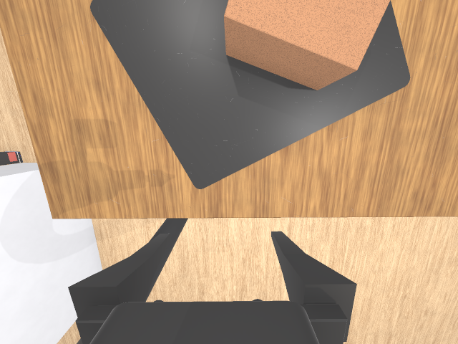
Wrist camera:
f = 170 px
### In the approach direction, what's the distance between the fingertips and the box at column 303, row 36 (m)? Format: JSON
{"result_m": 0.117}

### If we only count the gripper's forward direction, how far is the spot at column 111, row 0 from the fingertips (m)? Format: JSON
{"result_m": 0.210}

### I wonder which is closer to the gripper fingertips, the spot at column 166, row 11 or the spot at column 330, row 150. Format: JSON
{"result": "spot at column 330, row 150"}

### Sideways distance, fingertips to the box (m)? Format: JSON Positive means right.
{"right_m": 0.088}

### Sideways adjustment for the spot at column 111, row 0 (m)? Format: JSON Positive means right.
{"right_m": -0.181}

